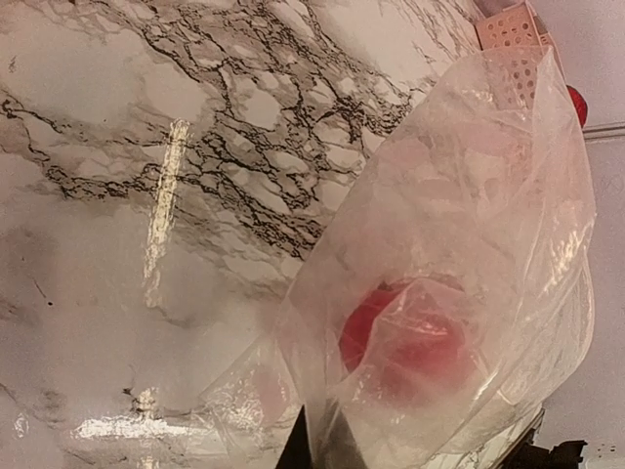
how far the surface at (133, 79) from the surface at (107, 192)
2.0 inches
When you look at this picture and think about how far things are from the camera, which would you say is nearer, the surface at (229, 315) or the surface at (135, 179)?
the surface at (135, 179)
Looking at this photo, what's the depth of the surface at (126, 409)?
Looks like 4.4 inches.
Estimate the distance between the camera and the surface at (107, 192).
The surface at (107, 192) sits about 4.4 inches away.
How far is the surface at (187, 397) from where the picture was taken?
Roughly 5.1 inches.
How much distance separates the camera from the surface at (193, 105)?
Approximately 5.3 inches.
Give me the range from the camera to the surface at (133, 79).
Close to 4.5 inches.
